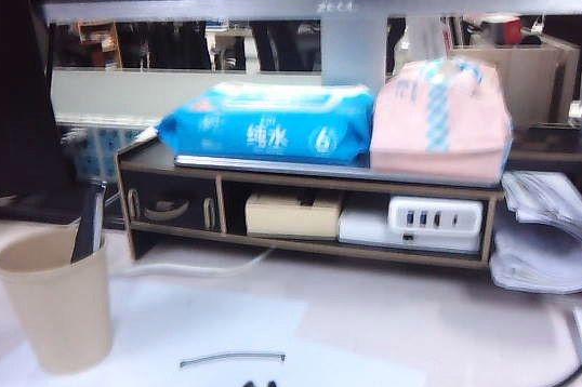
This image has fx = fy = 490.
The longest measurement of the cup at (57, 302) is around 11.0 cm.
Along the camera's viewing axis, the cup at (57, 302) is 33.6 cm out.
